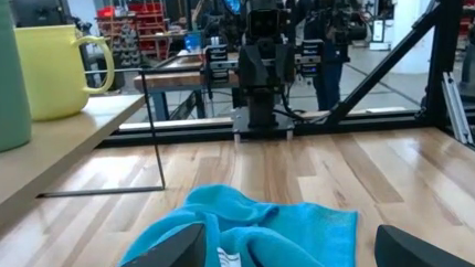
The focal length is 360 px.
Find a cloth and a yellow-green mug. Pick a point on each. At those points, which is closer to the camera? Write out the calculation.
Cloth: pixel (276, 238), depth ≈ 30.8 cm
Yellow-green mug: pixel (57, 88), depth ≈ 36.6 cm
Depths: 30.8 < 36.6
Closer to the camera: cloth
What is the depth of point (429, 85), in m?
0.732
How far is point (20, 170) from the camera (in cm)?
24.8
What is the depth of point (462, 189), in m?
0.498
